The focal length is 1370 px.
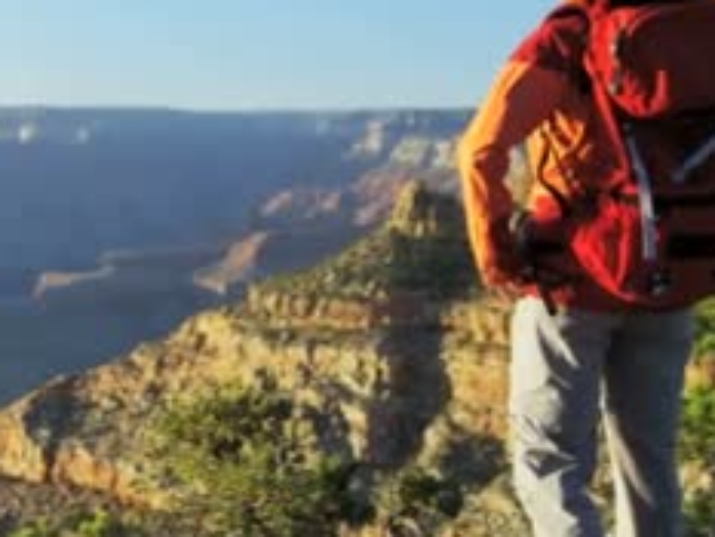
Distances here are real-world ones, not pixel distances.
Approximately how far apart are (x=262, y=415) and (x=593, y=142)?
12.6m

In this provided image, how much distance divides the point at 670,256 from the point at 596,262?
0.26 m

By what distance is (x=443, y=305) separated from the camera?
5917cm

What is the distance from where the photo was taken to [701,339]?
15.5 meters

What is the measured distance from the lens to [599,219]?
526 cm

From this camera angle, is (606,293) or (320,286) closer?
(606,293)

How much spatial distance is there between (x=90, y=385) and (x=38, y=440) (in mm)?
5921

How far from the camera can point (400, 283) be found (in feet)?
202

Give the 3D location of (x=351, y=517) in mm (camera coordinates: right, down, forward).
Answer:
(-85, 2839, 15734)

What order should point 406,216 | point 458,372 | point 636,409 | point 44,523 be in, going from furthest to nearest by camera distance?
point 406,216 > point 458,372 > point 44,523 > point 636,409

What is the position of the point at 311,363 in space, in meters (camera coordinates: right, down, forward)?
(-2.03, 4.11, 59.24)

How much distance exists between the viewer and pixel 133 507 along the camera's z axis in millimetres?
56413

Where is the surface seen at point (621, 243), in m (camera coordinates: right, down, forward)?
(0.97, -0.09, 5.22)

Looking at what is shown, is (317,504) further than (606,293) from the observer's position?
Yes

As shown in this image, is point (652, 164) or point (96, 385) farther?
point (96, 385)

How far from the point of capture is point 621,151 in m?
5.19

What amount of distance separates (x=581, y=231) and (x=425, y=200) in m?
62.0

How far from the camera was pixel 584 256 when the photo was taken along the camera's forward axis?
17.4 feet

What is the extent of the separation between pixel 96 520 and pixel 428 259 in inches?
1960

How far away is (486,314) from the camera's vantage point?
2263 inches

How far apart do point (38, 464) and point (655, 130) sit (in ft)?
199

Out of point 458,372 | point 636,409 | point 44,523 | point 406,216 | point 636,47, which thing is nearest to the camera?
point 636,47

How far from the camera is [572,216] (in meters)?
5.34
